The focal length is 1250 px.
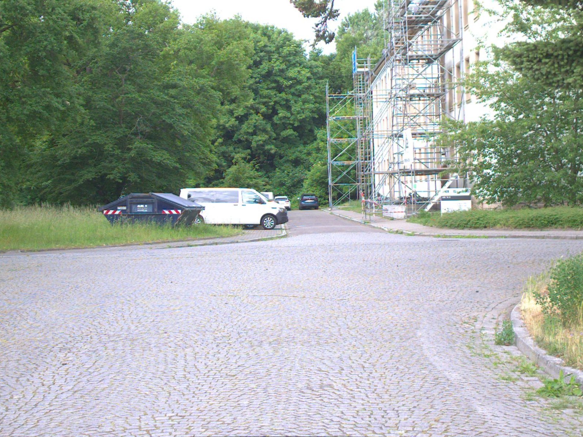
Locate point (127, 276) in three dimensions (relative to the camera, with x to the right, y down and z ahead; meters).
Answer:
(-3.30, 1.17, 25.15)

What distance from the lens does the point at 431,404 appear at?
9.39m

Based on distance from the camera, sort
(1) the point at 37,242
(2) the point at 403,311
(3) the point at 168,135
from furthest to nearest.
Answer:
1. (3) the point at 168,135
2. (1) the point at 37,242
3. (2) the point at 403,311

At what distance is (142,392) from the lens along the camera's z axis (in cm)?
1034

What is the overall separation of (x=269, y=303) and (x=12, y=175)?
143 feet

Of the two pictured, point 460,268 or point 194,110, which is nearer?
point 460,268

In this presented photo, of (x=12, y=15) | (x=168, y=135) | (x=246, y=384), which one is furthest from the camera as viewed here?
(x=168, y=135)

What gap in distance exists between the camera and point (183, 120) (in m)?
72.8

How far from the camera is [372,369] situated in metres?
11.3

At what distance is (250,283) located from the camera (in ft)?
71.9

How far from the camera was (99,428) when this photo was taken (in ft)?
28.3

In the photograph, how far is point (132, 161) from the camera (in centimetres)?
7340

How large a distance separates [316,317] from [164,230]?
28.4m

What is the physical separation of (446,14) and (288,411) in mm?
57127

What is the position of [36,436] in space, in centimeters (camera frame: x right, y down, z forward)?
(-173, 147, 844)

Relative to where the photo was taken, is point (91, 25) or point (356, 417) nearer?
point (356, 417)

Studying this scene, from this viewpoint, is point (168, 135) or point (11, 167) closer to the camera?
point (11, 167)

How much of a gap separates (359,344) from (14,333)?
4.76 m

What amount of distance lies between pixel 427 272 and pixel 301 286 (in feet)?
12.5

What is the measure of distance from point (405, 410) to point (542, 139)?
122ft

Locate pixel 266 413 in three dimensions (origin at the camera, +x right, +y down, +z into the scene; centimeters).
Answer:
(-18, 142, 913)

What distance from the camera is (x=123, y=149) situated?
72.1 meters

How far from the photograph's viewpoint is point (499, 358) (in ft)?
39.4
